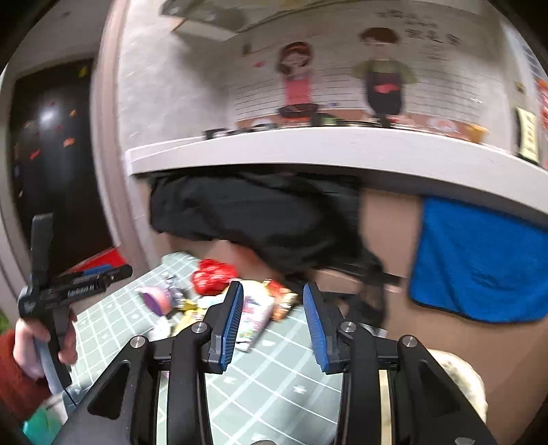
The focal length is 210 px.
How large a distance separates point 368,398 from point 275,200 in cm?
31.2

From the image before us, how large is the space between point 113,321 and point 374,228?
57.6 centimetres

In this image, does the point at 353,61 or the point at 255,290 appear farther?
the point at 353,61

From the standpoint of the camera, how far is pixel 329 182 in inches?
10.86

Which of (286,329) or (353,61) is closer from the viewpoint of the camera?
(286,329)

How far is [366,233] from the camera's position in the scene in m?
0.291

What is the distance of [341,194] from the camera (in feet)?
0.828

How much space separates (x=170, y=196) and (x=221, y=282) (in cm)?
29.3

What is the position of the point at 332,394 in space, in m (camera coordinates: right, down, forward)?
(0.087, 0.238, 0.232)

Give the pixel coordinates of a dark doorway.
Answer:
(51,154)

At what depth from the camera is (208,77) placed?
2.852 feet

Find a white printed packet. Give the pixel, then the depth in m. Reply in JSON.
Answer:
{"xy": [253, 318], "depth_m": 0.347}

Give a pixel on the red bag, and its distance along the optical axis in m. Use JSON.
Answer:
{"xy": [212, 275], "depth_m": 0.442}

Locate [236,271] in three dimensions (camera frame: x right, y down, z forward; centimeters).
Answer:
(-8.2, 8.9, 46.7)

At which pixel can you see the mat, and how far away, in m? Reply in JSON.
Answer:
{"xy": [281, 386], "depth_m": 0.254}

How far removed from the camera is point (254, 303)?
368 millimetres

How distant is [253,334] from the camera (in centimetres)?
32.8

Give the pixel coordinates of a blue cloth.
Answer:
(480,259)

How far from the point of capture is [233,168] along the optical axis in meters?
0.393

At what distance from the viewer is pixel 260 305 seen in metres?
0.362

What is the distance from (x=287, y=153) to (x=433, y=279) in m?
0.286

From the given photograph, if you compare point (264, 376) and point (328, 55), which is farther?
point (328, 55)
